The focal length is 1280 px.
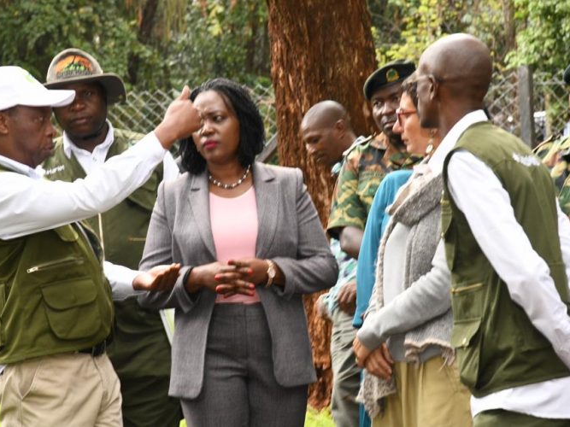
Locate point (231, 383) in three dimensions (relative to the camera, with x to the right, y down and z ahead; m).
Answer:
(-0.24, 0.74, 5.60)

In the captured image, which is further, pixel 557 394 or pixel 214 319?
pixel 214 319

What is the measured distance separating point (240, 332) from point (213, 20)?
55.3 feet

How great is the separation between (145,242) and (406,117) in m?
1.52

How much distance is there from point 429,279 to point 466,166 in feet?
2.06

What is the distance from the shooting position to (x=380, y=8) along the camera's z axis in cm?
2228

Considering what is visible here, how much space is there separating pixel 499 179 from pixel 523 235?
0.69ft

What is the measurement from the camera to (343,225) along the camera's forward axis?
6.27 m

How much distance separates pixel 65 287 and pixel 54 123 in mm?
9763

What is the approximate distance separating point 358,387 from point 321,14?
2.91m

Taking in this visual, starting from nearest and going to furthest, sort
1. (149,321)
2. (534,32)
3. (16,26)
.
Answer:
(149,321)
(534,32)
(16,26)

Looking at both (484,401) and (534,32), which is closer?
(484,401)

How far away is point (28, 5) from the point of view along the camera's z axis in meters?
19.1

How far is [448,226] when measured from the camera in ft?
14.2

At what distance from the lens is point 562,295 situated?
169 inches

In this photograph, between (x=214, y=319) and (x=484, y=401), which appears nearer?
(x=484, y=401)

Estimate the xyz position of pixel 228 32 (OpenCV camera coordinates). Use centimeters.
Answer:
(-98, -315, 2234)

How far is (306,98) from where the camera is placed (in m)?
8.33

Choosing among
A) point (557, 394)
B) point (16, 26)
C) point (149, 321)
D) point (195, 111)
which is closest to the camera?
point (557, 394)

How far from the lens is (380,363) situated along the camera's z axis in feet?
16.3

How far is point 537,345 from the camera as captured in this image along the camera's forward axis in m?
4.21

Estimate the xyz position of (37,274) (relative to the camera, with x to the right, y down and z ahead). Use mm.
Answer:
(-1051, 259, 5432)

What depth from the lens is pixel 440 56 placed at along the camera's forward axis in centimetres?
448
